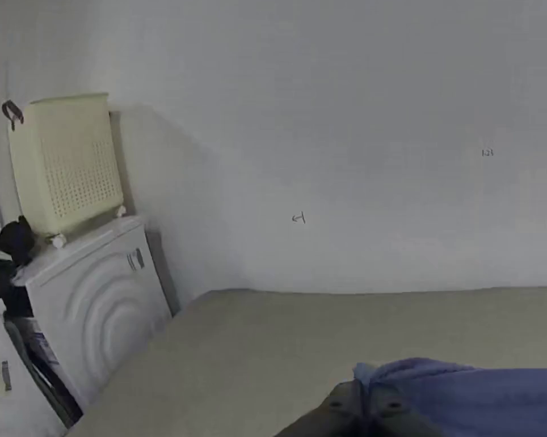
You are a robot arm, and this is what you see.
- How much more remote from the camera is the spot at (180, 182) than the spot at (243, 70)?
- 20.5 cm.
- Where along the depth axis is the spot at (537, 277), counting from the camera?
- 85.6 cm.
- Verify: the spot at (237, 81) has smaller depth from the camera than the spot at (181, 280). Yes or no?
- Yes.
